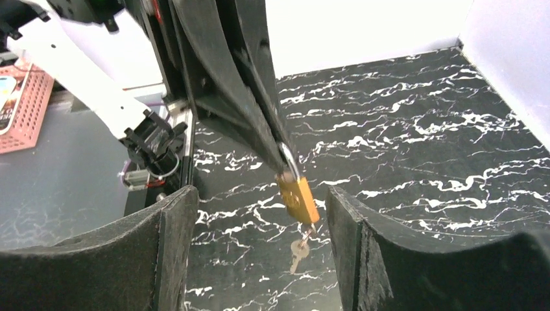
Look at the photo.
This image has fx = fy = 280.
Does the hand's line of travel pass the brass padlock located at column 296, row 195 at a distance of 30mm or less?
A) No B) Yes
A
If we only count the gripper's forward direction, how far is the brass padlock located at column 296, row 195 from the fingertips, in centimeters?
1.9cm
